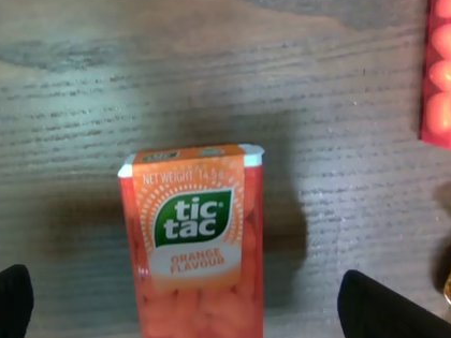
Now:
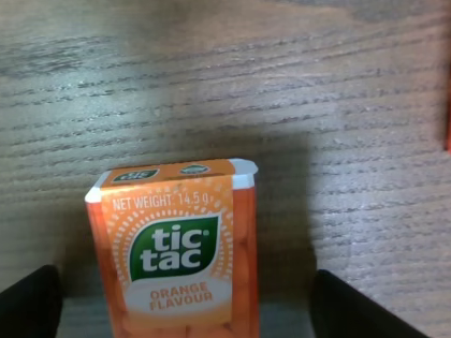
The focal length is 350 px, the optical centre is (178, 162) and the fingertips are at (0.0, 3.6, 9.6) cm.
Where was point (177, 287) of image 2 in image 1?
[194, 252]
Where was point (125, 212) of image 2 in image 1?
[152, 186]
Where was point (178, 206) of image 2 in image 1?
[198, 181]
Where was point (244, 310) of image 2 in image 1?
[250, 274]
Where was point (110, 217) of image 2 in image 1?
[139, 190]
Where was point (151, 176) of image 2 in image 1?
[174, 156]
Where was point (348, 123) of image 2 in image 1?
[339, 115]
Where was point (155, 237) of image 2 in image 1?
[177, 208]
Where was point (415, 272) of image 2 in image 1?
[395, 245]
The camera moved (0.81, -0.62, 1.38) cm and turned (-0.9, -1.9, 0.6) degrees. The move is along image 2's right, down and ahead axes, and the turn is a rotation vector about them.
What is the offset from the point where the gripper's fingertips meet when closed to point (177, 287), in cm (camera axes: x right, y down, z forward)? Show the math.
In image 1: (194, 252)
Lens distortion: small
With the camera's turn undone = (194, 252) rotated by (0.9, 1.9, -0.6) degrees = (206, 246)
Disparity in y = 246 − 287 = -41 px
Pixels from centre = 246 − 162 = 84 px
Depth = (focal length × move down − pixels from centre × move ahead) ÷ disparity = (350 × (-0.62) − 84 × 1.38) ÷ (-41) = (-217 − 115.92) ÷ (-41) = -332.92 ÷ (-41) = 8.1 cm
Right of the camera = (x − centre x) × depth ÷ focal length = (177 − 178) × 8.1 ÷ 350 = 0.0 cm
Down from the camera = (y − centre y) × depth ÷ focal length = (287 − 162) × 8.1 ÷ 350 = 2.9 cm
Offset = (right, down, depth) − fingertips = (0.0, 2.9, 8.1) − (0.0, 3.6, 9.6) = (0.0, -0.7, -1.5) cm
Would the fingertips close on that exact spot? maybe
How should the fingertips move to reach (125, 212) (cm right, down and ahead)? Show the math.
In image 1: (152, 186)
Lens distortion: small
With the camera's turn undone = (152, 186) rotated by (0.9, 1.9, -0.6) degrees = (164, 181)
Disparity in x = 164 − 125 = 39 px
Pixels from centre = 164 − 178 = -14 px
Depth = (focal length × move right − pixels from centre × move ahead) ÷ disparity = (350 × 0.81 − (-14) × 1.38) ÷ 39 = (283.5 − (-19.32)) ÷ 39 = 302.82 ÷ 39 = 7.8 cm
Right of the camera = (x − centre x) × depth ÷ focal length = (125 − 178) × 7.8 ÷ 350 = -1.2 cm
Down from the camera = (y − centre y) × depth ÷ focal length = (212 − 162) × 7.8 ÷ 350 = 1.1 cm
Offset = (right, down, depth) − fingertips = (-1.2, 1.1, 7.8) − (0.0, 3.6, 9.6) = (-1.2, -2.5, -1.8) cm
Would the fingertips close on that exact spot? no
